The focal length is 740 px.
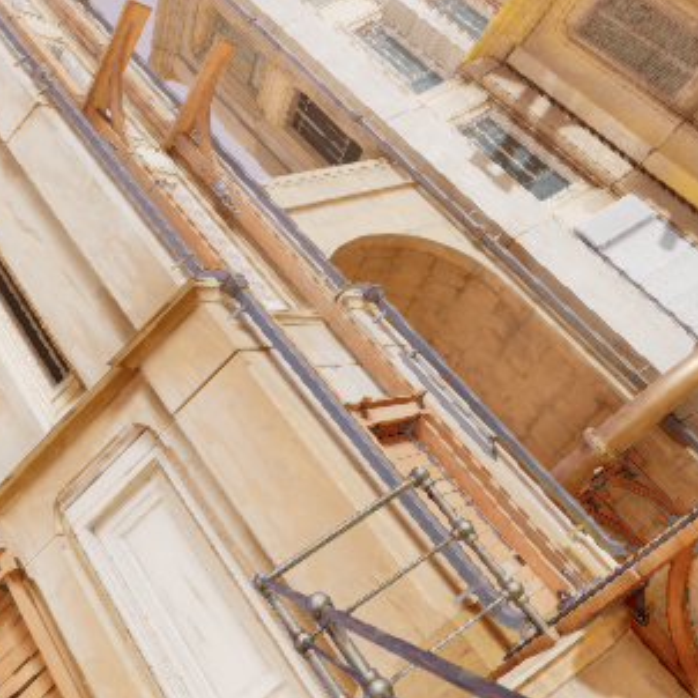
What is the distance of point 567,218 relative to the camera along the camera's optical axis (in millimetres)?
15168

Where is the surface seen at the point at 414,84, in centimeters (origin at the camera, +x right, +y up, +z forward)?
(136, 591, 1755)

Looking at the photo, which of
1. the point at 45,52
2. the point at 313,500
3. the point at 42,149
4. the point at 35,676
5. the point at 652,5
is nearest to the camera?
the point at 313,500

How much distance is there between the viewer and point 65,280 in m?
8.78

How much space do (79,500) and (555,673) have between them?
5.95 metres

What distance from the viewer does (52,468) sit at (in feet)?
26.2

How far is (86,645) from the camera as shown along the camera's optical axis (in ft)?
24.0

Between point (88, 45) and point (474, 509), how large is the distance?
9.98m

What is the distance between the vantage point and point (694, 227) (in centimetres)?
1500

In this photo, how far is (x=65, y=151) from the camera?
357 inches

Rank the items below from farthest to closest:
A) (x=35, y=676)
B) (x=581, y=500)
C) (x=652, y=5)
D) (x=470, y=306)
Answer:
(x=652, y=5) → (x=470, y=306) → (x=581, y=500) → (x=35, y=676)

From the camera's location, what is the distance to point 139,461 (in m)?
7.71

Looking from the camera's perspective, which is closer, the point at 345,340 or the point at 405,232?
the point at 345,340

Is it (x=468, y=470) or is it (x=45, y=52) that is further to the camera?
(x=45, y=52)

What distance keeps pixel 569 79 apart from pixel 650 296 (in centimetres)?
545

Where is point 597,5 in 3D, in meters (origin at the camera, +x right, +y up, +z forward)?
(4.98, 6.99, 16.61)

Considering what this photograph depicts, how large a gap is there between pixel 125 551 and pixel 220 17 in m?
16.4

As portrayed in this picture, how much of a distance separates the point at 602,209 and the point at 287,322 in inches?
340

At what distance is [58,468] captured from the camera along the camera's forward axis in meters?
7.96

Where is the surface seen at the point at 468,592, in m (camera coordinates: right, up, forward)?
(0.97, -2.08, 6.26)

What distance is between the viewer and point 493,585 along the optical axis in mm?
6913

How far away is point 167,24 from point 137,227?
14376 millimetres

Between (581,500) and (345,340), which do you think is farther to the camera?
(581,500)
